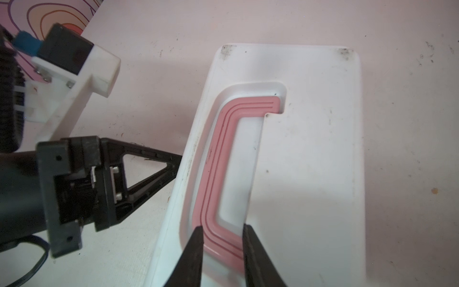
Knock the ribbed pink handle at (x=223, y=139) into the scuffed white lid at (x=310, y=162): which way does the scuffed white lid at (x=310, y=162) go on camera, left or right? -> right
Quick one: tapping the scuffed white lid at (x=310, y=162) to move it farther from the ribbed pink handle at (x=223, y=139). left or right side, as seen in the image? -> left
